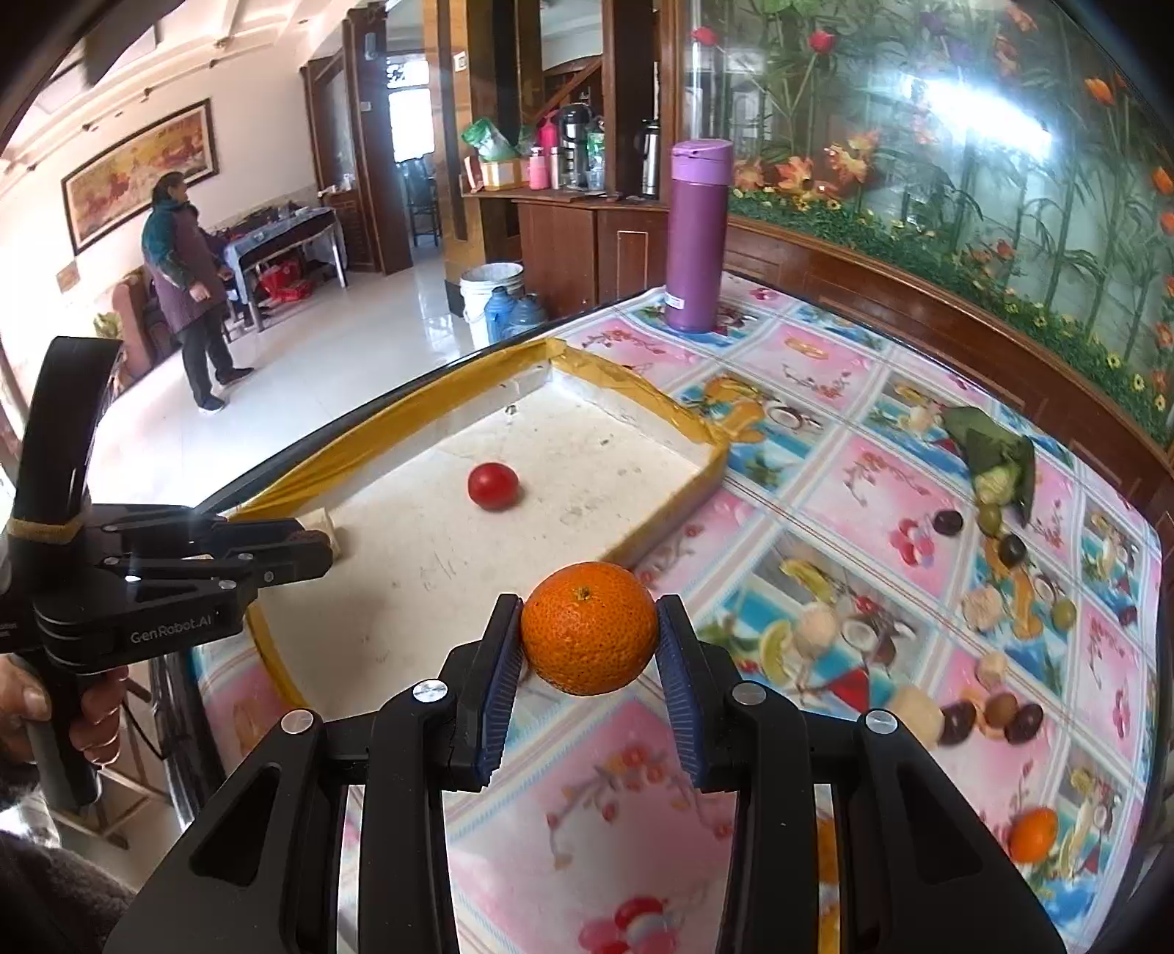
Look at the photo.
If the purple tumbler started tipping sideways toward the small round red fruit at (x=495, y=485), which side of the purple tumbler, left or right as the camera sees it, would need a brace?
Left.
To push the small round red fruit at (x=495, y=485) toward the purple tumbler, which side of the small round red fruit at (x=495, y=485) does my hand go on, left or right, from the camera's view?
Left.
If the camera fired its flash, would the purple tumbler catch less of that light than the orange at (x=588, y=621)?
Yes.
